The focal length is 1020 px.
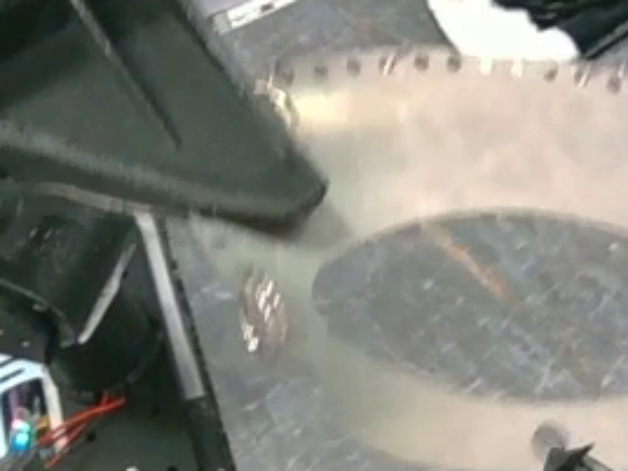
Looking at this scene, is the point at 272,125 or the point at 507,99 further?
the point at 507,99

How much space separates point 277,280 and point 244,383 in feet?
1.045

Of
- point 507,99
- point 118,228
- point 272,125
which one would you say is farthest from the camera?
point 118,228

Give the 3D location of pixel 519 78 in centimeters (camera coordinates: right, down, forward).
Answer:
(5.5, -4.2, 28.2)

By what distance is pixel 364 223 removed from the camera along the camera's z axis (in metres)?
0.252

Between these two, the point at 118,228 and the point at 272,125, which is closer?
the point at 272,125

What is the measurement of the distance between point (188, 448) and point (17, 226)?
148 millimetres

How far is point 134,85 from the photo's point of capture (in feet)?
0.814

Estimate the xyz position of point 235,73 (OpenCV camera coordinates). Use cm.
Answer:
(-1.9, -3.9, 25.2)

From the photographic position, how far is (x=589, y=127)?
11.02 inches

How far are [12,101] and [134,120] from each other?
0.097 ft

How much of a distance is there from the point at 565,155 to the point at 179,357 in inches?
13.45

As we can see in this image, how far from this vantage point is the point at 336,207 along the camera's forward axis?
253 mm

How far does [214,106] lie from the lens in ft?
0.821

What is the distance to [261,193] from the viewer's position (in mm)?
243

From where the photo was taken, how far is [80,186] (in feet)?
0.819

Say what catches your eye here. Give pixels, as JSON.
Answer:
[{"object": "keyring", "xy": [594, 146]}]

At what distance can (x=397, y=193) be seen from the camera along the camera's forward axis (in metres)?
0.259
